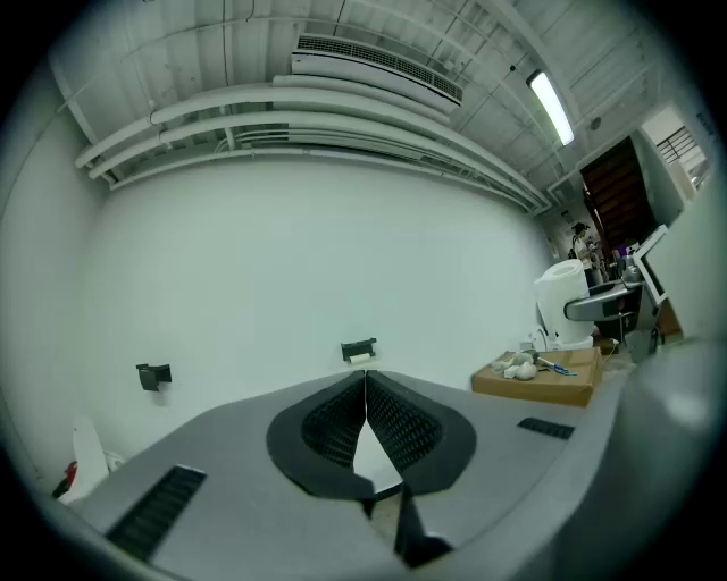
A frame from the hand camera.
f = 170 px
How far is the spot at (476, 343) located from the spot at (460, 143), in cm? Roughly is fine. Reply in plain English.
Straight-line distance, the spot at (476, 343) to the spot at (460, 143): 180 cm.
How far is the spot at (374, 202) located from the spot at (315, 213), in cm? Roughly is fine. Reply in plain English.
Straight-line distance, the spot at (374, 202) to the spot at (315, 213): 48 cm.
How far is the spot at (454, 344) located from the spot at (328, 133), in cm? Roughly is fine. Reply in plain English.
Straight-line distance, the spot at (454, 344) to the spot at (328, 133): 192 cm.
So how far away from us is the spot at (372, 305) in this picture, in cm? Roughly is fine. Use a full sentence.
The camera sees the spot at (372, 305) at a depth of 104 cm.
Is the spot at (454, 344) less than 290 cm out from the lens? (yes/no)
yes
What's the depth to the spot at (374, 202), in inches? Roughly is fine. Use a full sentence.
The range from the camera to the spot at (374, 202) is 50 in.
